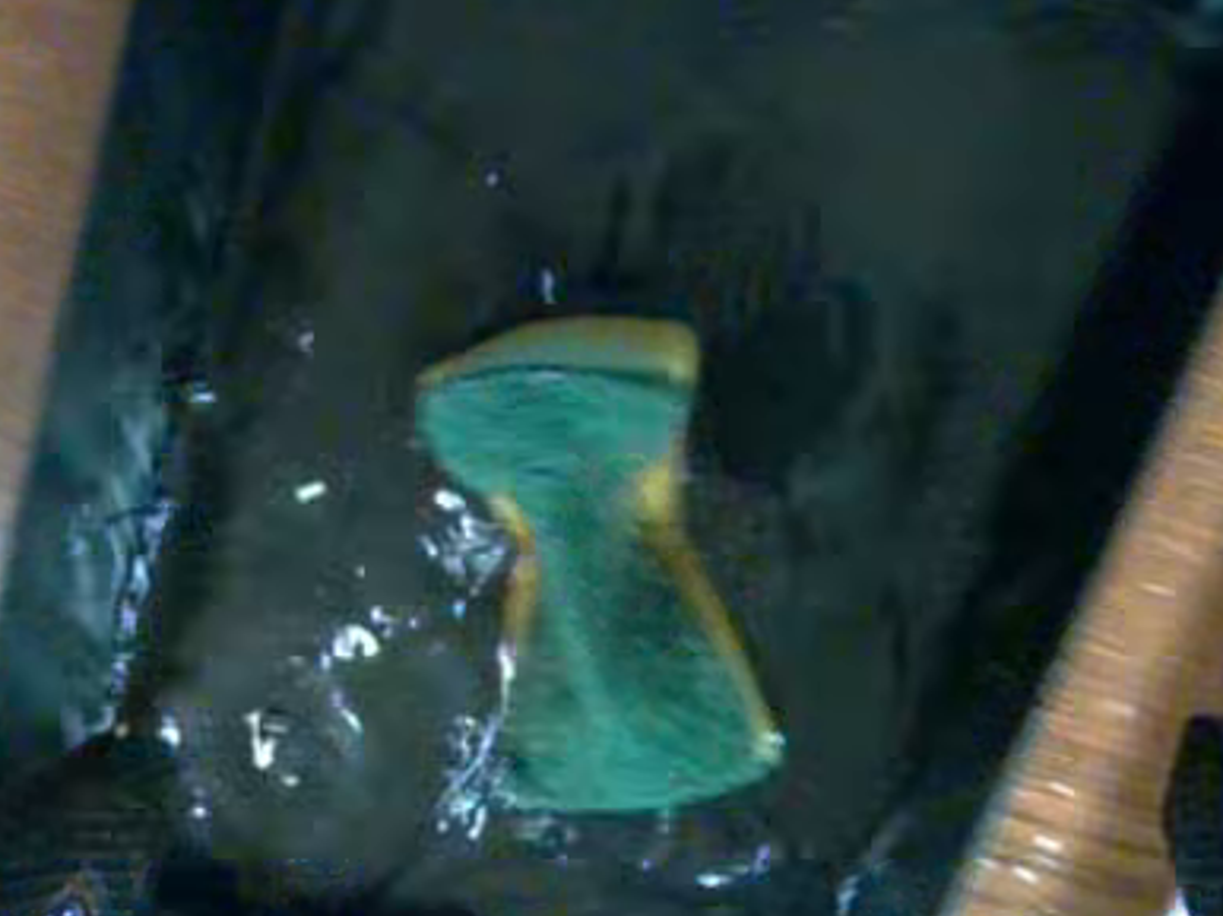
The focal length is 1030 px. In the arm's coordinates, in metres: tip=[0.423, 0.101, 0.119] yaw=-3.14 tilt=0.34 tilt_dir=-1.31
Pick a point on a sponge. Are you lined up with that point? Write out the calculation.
Sponge: pixel (590, 591)
Going straight down, the gripper lands at: (720, 499)
Error right in the image ≈ -0.023 m
Error up in the image ≈ -0.012 m
Image right, in the arm's axes = (cos(yaw), sin(yaw)) = (cos(-3.14), sin(-3.14)) = (-1.000, -0.002)
Image up, in the arm's axes = (-sin(yaw), cos(yaw)) = (0.002, -1.000)
Move = error right × image right + error up × image up = -0.023 × (-1.000, -0.002) + (-0.012) × (0.002, -1.000) = (0.023, 0.012) m
New position = tip + move = (0.423, 0.101) + (0.023, 0.012) = (0.446, 0.113) m
Length of the move = √(0.023² + 0.012²) = 0.026 m
Lined up (within 0.02 m)? 0.026 ≥ 0.02, so no
